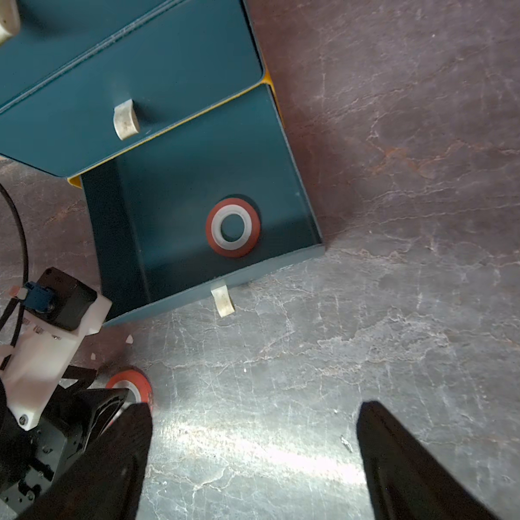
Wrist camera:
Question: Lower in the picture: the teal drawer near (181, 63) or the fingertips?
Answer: The fingertips.

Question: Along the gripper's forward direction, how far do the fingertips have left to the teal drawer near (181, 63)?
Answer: 14.4 cm.

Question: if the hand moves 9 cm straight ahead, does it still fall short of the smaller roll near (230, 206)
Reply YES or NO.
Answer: YES.

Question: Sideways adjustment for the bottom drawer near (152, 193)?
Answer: Left 10.6 cm.

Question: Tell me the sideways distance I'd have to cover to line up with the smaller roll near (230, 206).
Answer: Left 2.0 cm.

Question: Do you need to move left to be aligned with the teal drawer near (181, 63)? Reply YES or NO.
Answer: YES.

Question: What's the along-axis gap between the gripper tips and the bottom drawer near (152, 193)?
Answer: 24.1 cm.

